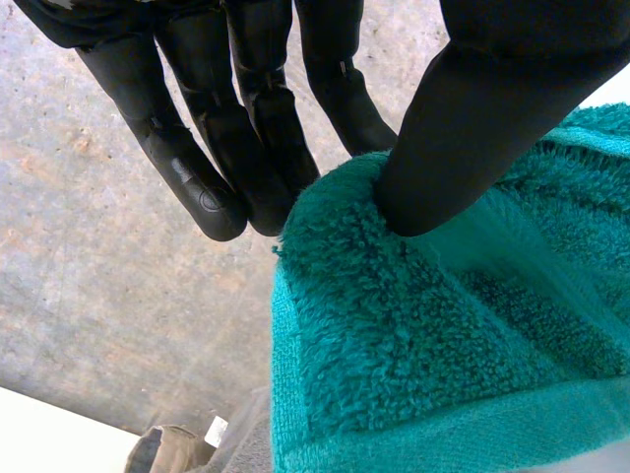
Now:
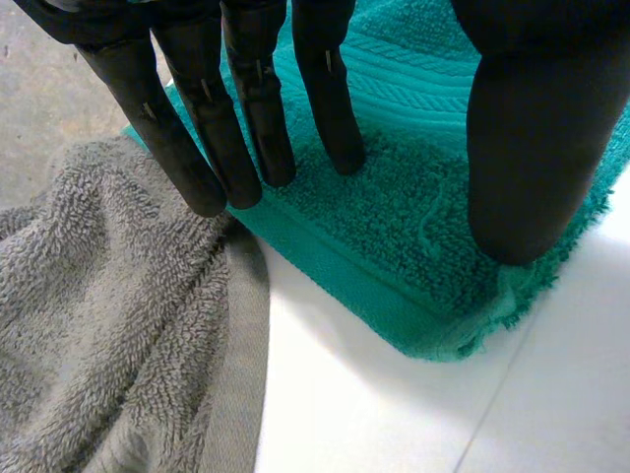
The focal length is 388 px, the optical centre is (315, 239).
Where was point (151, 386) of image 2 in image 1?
out of view
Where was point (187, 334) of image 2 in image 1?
out of view
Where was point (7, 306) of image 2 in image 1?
out of view
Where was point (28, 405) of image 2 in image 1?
out of view
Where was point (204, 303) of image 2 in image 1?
out of view
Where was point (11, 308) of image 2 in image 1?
out of view
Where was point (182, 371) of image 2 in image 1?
out of view
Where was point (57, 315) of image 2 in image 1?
out of view
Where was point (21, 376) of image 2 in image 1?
out of view
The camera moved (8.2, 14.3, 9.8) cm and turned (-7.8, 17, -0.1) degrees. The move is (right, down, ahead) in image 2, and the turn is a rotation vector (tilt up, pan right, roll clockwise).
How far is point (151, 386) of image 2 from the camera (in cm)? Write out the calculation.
Match in image 1: out of view, so can't triangulate
Estimated depth ≈ 14.3 cm
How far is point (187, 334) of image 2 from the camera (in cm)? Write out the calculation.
Match in image 1: out of view, so can't triangulate
Estimated depth ≈ 15.2 cm
